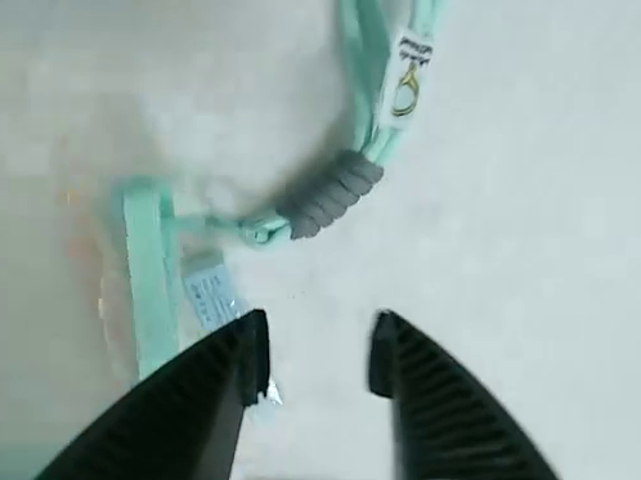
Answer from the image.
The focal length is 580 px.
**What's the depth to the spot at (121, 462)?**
9.0 cm

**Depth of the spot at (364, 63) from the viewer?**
20.6 cm

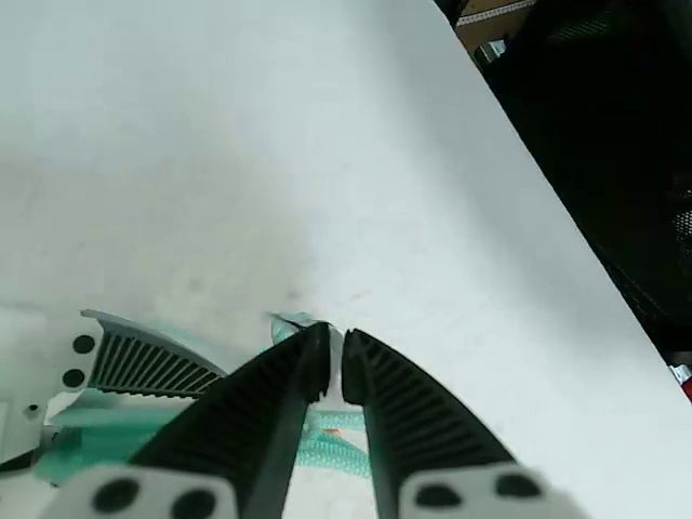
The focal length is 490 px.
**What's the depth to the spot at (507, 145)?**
46.1 cm

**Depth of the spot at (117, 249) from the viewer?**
33.1 cm

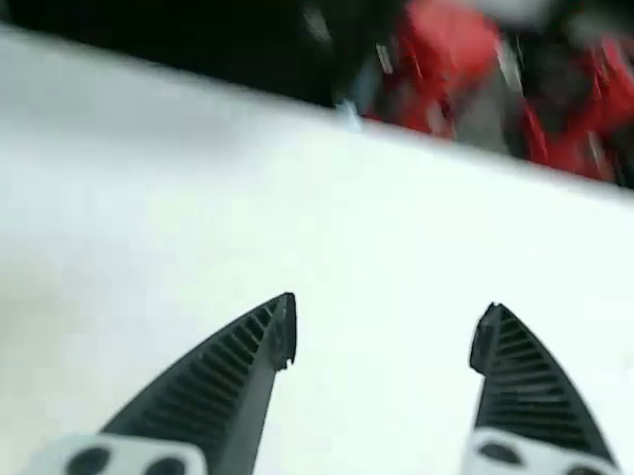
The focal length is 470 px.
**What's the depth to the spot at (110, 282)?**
36.3 cm

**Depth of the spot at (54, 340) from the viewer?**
33.0 cm

